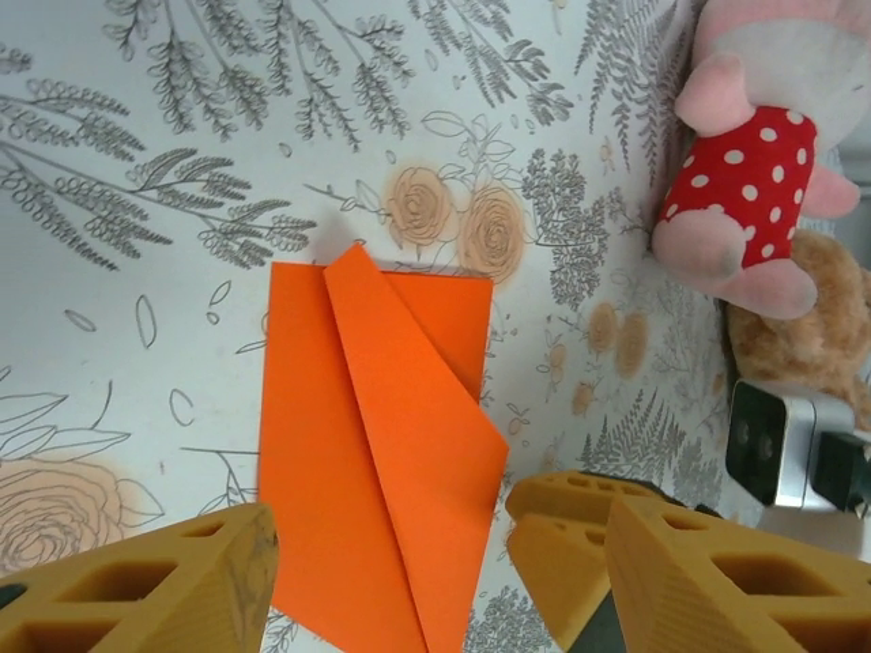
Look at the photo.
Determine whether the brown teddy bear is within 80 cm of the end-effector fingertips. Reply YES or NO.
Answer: YES
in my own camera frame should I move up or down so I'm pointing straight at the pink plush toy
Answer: up
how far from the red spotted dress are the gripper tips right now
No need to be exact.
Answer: 26 cm
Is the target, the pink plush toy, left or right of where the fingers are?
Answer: right
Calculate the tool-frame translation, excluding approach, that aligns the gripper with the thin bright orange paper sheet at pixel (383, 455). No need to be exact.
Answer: left by 2 cm, down by 5 cm
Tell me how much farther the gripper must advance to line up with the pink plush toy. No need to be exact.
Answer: 23 cm
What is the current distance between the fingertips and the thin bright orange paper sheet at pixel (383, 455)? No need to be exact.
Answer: 9 cm
